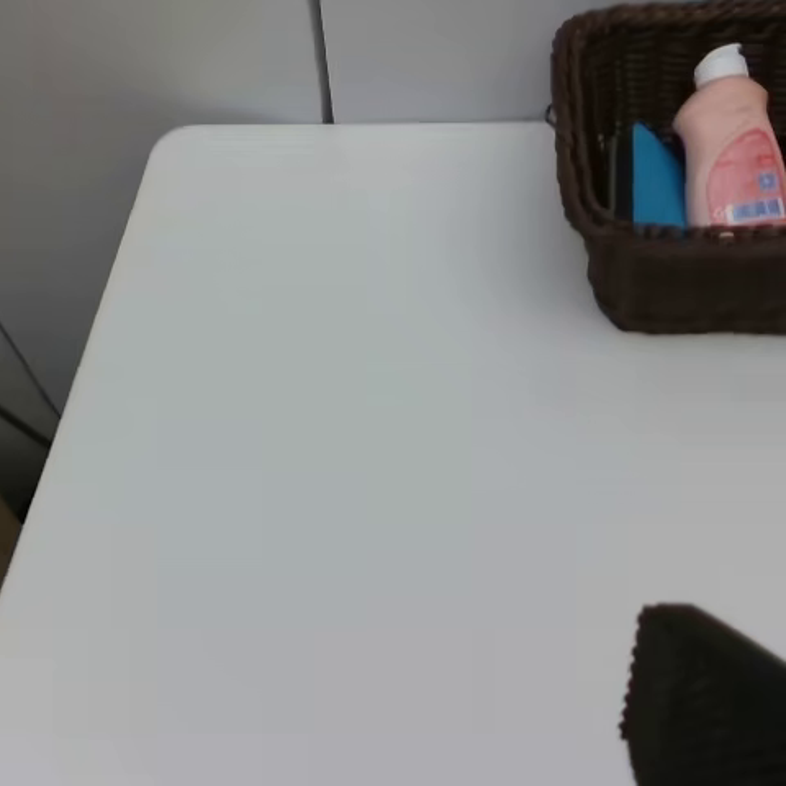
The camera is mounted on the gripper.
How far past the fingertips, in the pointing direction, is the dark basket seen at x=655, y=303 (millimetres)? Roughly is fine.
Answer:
393 millimeters
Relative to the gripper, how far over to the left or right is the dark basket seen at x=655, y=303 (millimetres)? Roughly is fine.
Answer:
right 198 millimeters
